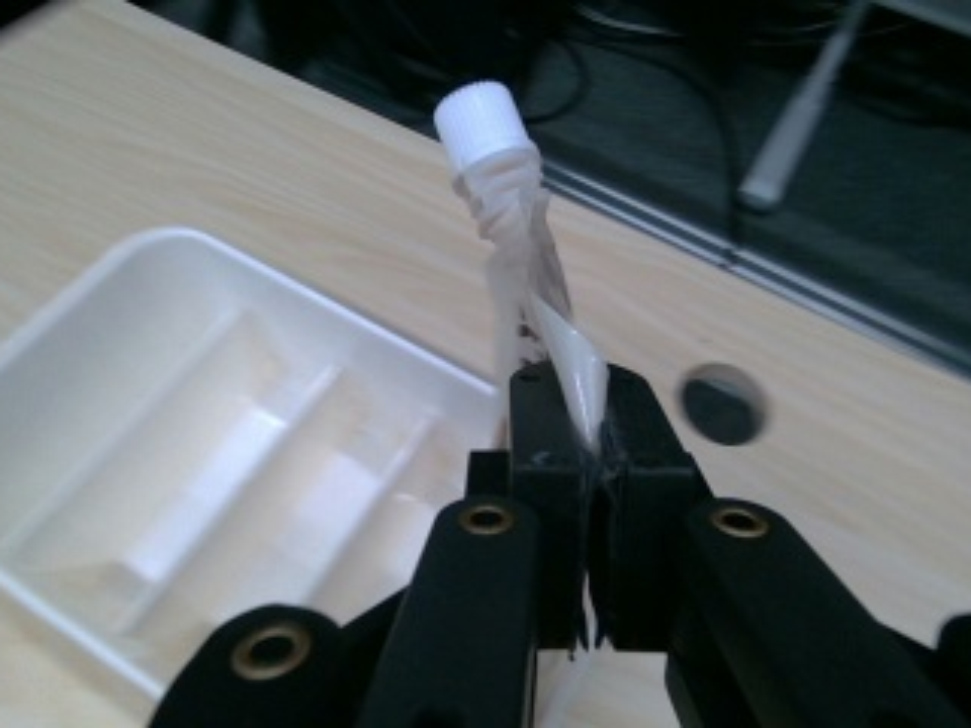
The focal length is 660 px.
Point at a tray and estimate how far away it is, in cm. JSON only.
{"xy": [92, 347], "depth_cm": 26.3}
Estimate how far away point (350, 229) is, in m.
0.393
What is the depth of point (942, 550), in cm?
31.4
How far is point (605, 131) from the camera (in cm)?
152.6
